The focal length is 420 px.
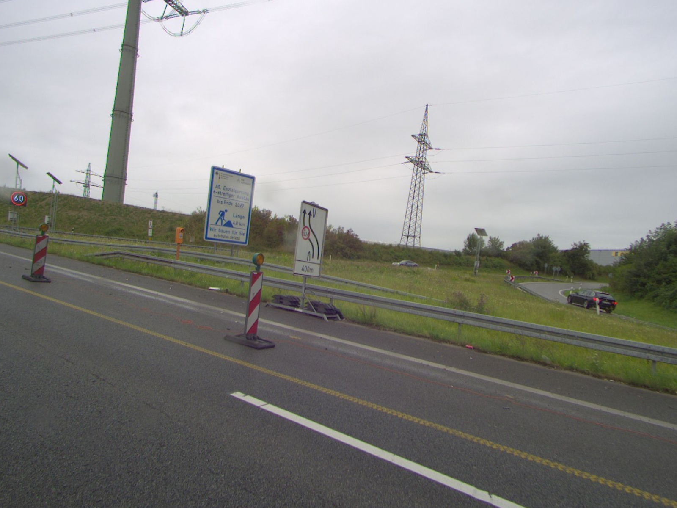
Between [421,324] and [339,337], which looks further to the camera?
[421,324]

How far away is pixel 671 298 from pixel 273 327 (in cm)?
3723

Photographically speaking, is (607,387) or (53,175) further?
(53,175)

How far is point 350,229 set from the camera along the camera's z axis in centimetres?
7297

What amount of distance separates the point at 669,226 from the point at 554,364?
49.7 meters

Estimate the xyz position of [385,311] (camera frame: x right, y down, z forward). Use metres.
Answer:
(1.61, 1.90, 14.36)

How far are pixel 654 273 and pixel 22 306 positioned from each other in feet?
151

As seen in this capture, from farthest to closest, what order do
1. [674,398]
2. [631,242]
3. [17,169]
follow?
1. [631,242]
2. [17,169]
3. [674,398]

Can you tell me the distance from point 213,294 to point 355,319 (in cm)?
507

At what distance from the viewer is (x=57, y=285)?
1091 cm

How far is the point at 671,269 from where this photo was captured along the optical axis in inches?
1439

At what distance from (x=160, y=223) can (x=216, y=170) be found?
44.0m

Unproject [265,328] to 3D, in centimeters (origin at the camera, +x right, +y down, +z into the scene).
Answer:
(-152, 148, 860)

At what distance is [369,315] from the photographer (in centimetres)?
1166

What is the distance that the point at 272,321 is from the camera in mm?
9612

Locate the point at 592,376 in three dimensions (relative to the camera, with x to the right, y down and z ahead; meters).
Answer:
(5.01, 2.33, 8.20)

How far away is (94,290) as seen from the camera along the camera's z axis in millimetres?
10736

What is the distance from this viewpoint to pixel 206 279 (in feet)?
54.0

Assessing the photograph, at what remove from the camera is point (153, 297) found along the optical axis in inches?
432

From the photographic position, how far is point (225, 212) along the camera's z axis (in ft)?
81.4

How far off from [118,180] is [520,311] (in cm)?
8027

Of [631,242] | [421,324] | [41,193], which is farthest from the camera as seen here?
[41,193]

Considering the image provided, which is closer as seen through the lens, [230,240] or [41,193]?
[230,240]
